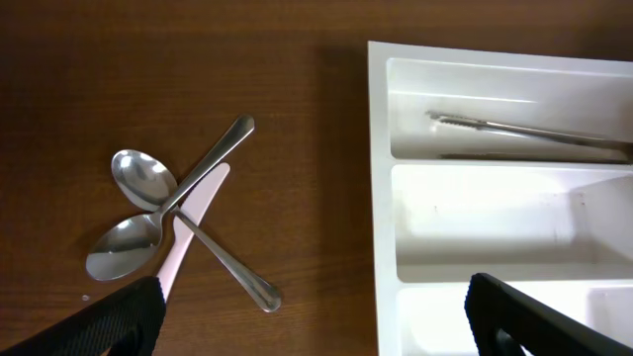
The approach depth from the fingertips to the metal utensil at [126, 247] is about 14.2 cm.
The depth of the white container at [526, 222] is 32.6 cm.
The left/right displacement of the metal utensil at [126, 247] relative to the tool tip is 15.9 cm to the left.
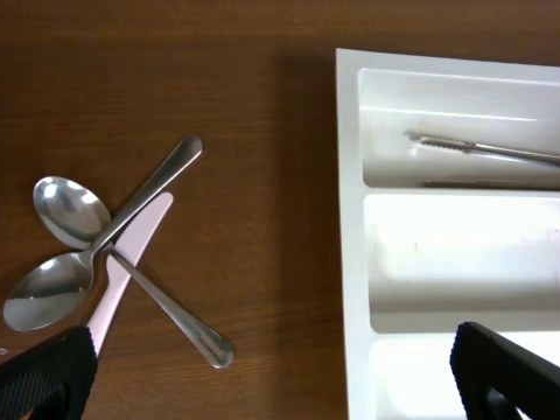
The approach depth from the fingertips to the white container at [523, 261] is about 20.3 cm.
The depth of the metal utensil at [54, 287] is 26.9 cm.
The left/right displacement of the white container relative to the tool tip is 21.4 cm to the right.
